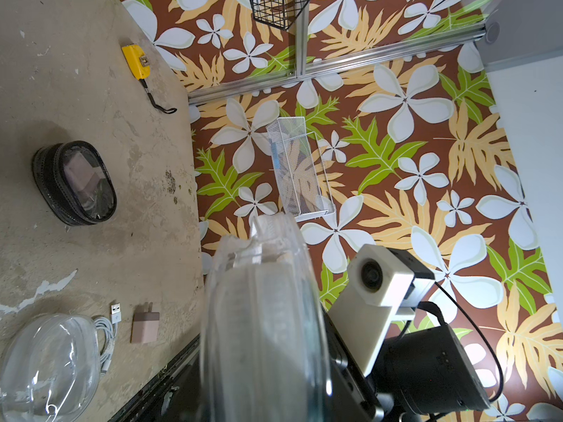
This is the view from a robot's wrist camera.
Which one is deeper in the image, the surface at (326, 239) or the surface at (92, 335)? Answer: My answer is the surface at (326, 239).
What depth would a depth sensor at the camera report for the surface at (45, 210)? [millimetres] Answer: The camera is 259 mm from the surface at (45, 210).
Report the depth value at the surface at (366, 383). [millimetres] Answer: I'd say 175 mm.
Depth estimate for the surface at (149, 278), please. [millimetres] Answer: The surface at (149, 278) sits about 441 mm away.
